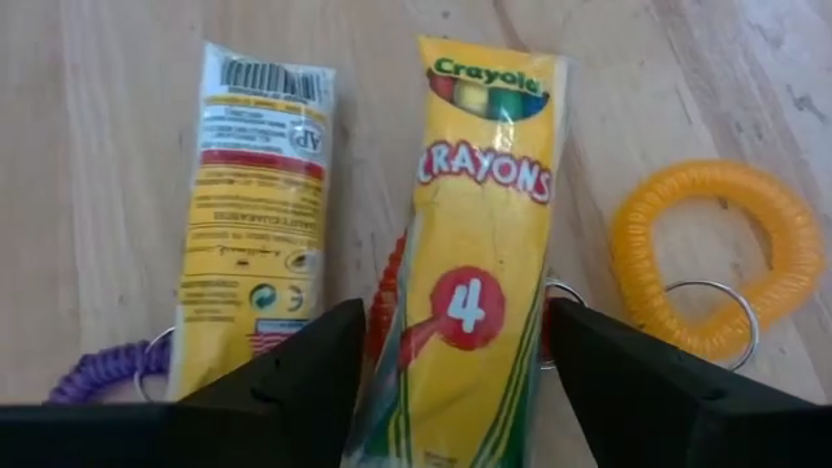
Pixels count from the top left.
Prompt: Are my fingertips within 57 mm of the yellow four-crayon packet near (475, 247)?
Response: Yes.

